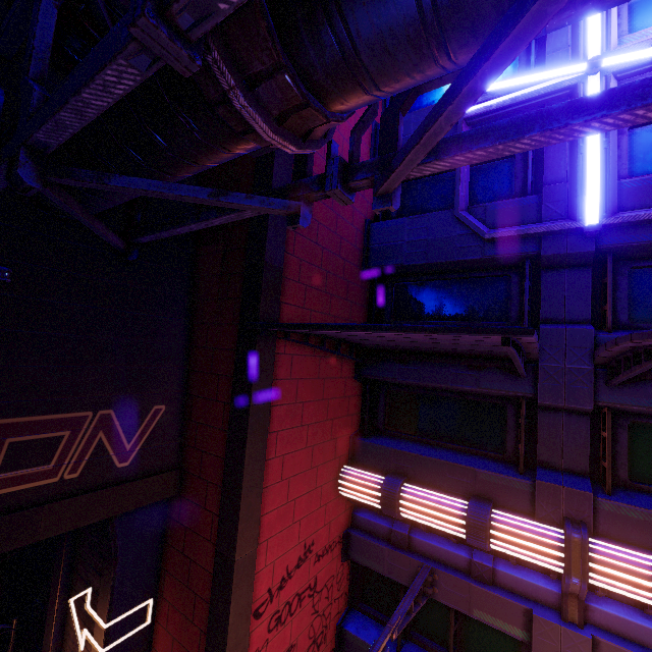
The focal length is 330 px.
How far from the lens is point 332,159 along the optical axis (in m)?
3.35

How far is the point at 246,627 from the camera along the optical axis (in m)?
5.53

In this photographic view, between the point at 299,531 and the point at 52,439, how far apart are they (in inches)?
192

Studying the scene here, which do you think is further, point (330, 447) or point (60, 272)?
point (330, 447)

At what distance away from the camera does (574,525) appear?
5.85 meters

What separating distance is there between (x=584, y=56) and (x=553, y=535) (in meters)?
9.20

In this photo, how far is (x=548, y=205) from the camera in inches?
268

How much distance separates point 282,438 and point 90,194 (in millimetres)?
5061

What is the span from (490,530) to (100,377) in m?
7.73

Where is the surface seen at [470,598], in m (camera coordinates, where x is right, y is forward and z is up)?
(3.04, 6.88, -5.75)

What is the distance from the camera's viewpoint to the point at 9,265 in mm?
4688

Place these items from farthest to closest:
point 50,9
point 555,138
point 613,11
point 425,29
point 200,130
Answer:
point 613,11
point 50,9
point 200,130
point 555,138
point 425,29

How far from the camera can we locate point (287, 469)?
6613 millimetres

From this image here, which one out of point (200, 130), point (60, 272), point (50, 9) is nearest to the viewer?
point (200, 130)

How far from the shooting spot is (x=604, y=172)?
6074mm

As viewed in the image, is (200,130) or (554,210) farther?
(554,210)

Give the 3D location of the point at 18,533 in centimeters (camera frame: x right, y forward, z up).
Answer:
(-427, 453, -288)

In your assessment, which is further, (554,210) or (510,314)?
(510,314)

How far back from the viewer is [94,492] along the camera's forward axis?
17.3 ft

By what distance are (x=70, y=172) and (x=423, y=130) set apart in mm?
3390

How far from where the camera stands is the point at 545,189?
6863 millimetres

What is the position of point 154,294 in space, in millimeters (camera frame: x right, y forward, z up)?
(-3384, 6426, 612)

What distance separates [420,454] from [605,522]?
341 cm
